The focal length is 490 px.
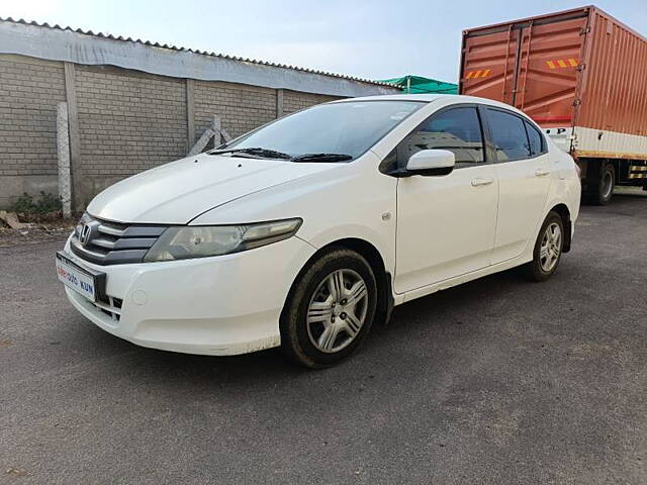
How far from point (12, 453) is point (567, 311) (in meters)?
3.74

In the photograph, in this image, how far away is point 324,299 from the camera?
274 cm

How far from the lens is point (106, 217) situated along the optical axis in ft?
8.61

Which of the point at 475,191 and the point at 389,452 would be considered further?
the point at 475,191

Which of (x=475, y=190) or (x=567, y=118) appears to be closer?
(x=475, y=190)

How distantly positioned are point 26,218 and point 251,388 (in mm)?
6003

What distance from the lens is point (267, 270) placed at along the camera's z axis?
2.40m

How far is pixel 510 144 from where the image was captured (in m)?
4.07

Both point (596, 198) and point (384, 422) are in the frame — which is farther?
point (596, 198)

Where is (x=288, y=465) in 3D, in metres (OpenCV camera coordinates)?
(-0.14, 0.92, 2.04)

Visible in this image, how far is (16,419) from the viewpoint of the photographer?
228 centimetres

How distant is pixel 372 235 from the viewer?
2861 millimetres

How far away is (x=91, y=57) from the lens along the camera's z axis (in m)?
7.70

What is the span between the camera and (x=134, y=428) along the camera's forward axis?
2248 mm

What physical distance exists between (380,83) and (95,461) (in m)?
11.4

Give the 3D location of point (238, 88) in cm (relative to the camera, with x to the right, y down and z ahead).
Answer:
(-167, -301, 961)

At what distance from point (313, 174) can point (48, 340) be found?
6.62 ft

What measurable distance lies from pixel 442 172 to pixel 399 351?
45.7 inches

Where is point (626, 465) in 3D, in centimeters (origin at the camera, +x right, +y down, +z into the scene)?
(128, 94, 207)

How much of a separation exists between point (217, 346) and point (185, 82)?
24.6 ft

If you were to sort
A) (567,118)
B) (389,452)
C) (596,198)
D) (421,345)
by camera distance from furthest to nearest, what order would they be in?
(596,198) → (567,118) → (421,345) → (389,452)

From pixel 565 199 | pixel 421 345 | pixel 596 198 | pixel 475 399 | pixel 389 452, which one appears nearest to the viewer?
pixel 389 452

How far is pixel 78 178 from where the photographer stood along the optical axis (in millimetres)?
7746
